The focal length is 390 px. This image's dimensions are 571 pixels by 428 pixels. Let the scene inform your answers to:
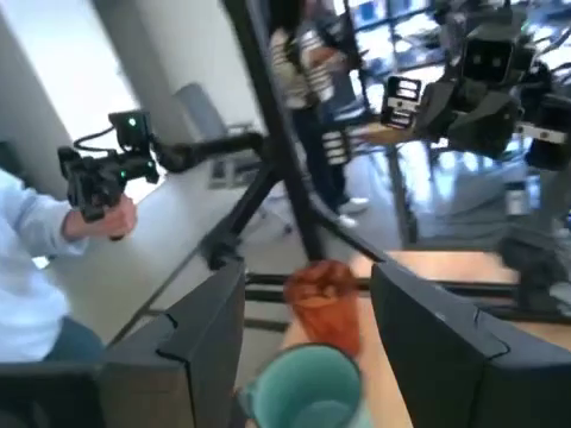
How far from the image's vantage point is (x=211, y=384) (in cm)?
6.6

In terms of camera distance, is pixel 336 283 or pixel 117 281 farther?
pixel 117 281

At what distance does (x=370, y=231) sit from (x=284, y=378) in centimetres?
215.5

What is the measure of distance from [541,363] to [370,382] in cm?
44.3

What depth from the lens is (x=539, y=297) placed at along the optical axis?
0.60 m

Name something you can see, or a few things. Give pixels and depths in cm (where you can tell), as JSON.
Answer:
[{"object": "teal mug", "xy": [307, 383], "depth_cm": 41.6}, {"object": "red-orange cup", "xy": [321, 302]}]

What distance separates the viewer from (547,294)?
1.947ft

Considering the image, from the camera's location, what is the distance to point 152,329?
6.5 cm

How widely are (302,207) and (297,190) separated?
0.114ft

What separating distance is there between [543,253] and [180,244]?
2768 millimetres

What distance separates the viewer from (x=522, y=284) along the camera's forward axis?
2.002 ft

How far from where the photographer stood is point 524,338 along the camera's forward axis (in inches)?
2.63

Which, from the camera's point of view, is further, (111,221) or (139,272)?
(139,272)

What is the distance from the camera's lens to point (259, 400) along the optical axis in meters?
0.39

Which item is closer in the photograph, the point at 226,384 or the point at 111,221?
the point at 226,384

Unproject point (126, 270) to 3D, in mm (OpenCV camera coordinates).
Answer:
(-1208, 430, 2913)

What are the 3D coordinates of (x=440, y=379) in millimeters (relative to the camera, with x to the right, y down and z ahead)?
(30, 32, 73)

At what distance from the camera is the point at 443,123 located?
13.75 inches
